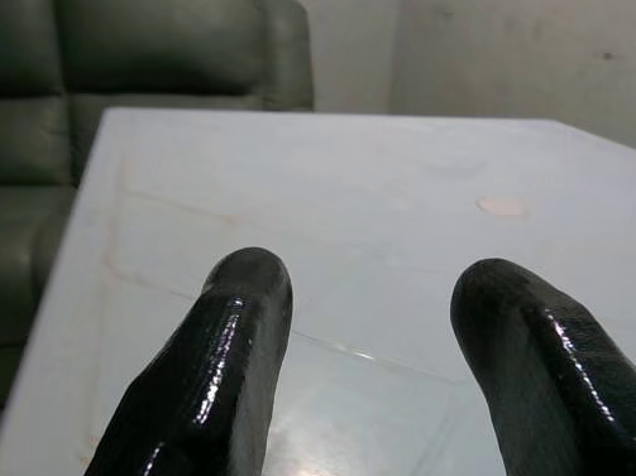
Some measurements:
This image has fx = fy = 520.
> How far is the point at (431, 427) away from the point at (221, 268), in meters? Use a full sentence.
Going straight from the point at (431, 427) to the point at (221, 268) covers 0.185 meters.
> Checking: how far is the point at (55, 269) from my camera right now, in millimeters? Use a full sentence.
The point at (55, 269) sits 347 millimeters from the camera.
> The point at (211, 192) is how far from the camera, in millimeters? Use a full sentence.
The distance from the camera to the point at (211, 192) is 486 millimeters.
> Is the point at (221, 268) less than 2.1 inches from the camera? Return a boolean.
false
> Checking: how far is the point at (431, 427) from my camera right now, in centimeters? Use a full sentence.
The depth of the point at (431, 427) is 24.0 centimeters.
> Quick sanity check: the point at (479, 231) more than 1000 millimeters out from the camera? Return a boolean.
false
